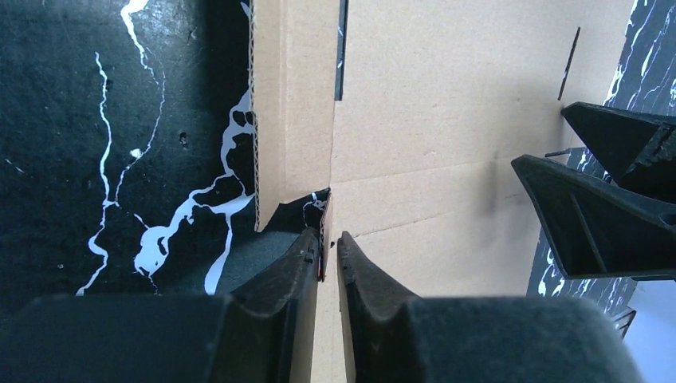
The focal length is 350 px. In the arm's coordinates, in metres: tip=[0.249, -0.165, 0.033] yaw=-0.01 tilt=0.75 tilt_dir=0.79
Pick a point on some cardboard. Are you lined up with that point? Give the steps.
Cardboard: pixel (449, 107)
Spot straight below the gripper: (304, 219)
Error right in the picture ≈ 0.092 m
Error up in the picture ≈ 0.047 m
Picture right, in the arm's axes = (cos(yaw), sin(yaw)) = (cos(-0.01), sin(-0.01)) = (1.000, -0.010)
Picture up, in the arm's axes = (-sin(yaw), cos(yaw)) = (0.010, 1.000)
Move = error right * picture right + error up * picture up = 0.092 * (1.000, -0.010) + 0.047 * (0.010, 1.000) = (0.092, 0.046) m
Goal = tip + move = (0.249, -0.165) + (0.092, 0.046) = (0.341, -0.119) m
Length of the move = sqrt(0.092^2 + 0.046^2) = 0.103 m
Lined up (within 0.02 m)? 0.103 >= 0.02, so no
